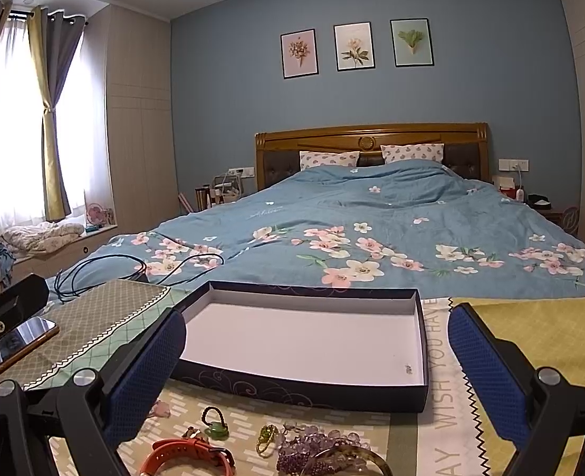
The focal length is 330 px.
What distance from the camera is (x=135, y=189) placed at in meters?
2.554

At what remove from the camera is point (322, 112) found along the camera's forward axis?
2393 mm

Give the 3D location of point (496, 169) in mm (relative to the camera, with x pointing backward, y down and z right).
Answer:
(-2028, -493, 1513)

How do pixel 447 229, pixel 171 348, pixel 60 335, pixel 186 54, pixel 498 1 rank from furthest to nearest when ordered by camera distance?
pixel 186 54 → pixel 498 1 → pixel 447 229 → pixel 60 335 → pixel 171 348

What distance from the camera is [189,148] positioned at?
2.918 metres

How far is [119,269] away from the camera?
2.901 feet

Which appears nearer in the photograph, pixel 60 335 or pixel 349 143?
pixel 60 335

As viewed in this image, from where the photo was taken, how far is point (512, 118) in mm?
1879

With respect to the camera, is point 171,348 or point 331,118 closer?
point 171,348

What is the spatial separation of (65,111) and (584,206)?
428.2 cm

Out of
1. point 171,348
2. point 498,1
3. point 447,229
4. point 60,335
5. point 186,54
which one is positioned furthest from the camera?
point 186,54

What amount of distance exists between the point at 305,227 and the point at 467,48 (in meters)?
2.041

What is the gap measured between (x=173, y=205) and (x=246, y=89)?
4.287 feet

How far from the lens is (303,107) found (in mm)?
2433

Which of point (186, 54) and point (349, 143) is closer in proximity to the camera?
point (349, 143)

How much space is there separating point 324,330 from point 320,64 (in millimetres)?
2417

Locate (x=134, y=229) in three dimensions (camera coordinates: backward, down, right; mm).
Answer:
(-2572, -58, -1366)

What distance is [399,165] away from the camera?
6.434 ft

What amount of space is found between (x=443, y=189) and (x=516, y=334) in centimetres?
156.0

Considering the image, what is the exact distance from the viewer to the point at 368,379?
0.930 ft

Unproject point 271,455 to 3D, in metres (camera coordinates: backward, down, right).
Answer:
(-0.206, 0.165, -0.018)

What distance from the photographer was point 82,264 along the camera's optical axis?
947 mm

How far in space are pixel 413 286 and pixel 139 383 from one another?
24.08 inches
